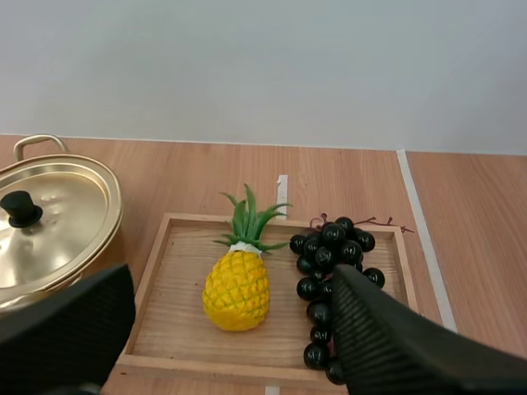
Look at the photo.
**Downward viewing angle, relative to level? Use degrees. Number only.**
49

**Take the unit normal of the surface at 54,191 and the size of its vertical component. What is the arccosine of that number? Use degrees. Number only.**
8

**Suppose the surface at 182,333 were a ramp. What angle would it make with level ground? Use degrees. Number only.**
0

